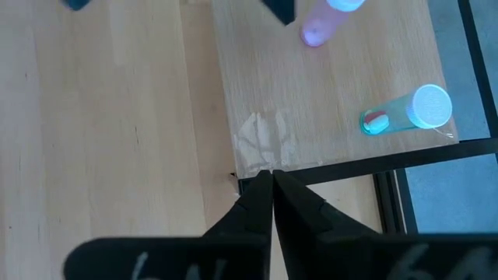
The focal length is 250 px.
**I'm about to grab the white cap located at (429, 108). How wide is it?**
My estimate is 1.0 in.

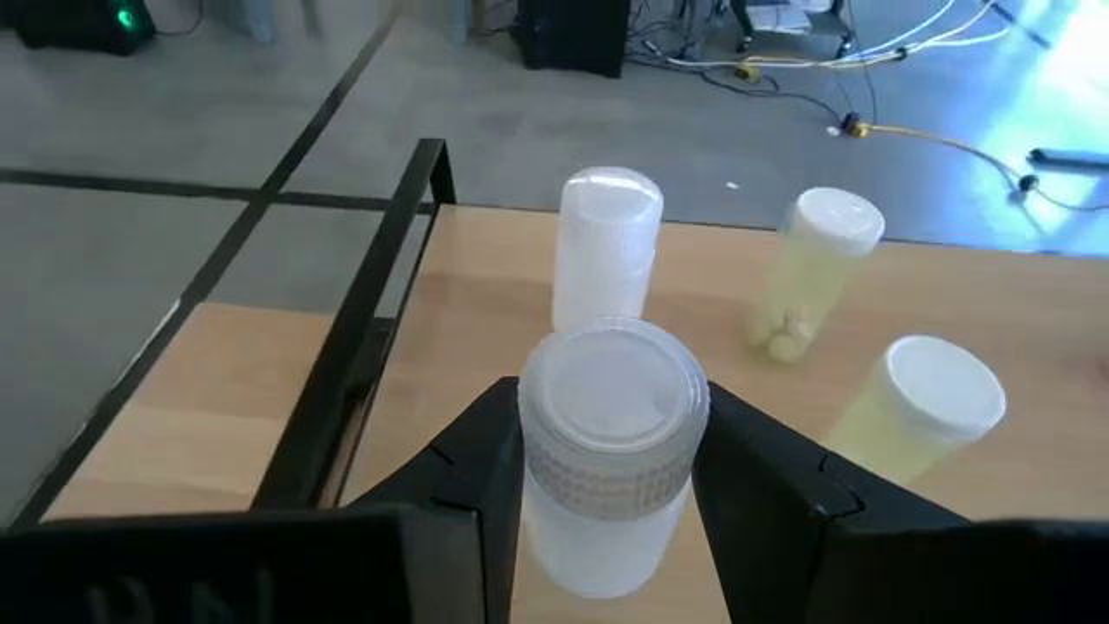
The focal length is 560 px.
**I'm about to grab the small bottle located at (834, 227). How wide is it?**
My estimate is 1.0 in.

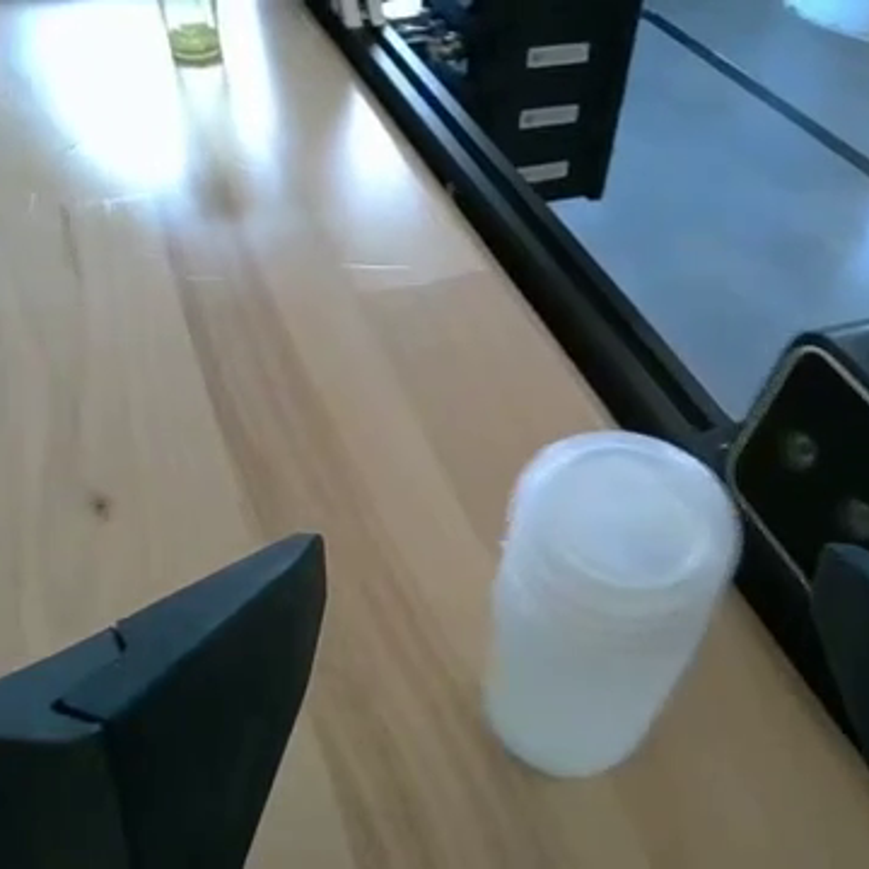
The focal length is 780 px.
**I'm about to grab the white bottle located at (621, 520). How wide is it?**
My estimate is 1.2 in.

